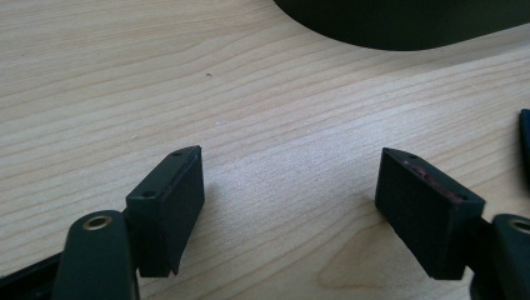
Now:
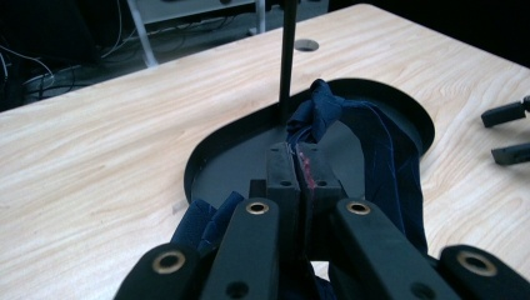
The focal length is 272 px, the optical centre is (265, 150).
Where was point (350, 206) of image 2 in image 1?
on the gripper
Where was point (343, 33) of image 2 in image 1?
out of view
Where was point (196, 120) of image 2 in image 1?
out of view
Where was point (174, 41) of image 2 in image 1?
out of view
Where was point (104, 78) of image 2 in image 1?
out of view
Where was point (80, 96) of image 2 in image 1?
out of view
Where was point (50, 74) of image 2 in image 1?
out of view
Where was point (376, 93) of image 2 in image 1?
out of view
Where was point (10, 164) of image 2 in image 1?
out of view
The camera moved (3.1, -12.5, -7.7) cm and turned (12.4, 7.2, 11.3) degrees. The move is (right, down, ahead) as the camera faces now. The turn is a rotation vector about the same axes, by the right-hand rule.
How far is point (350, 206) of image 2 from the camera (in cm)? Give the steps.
Match in image 1: it moves with the camera, so can't triangulate
Estimated depth ≈ 7.1 cm
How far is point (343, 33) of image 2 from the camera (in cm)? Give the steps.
Match in image 1: out of view, so can't triangulate
Estimated depth ≈ 52.8 cm
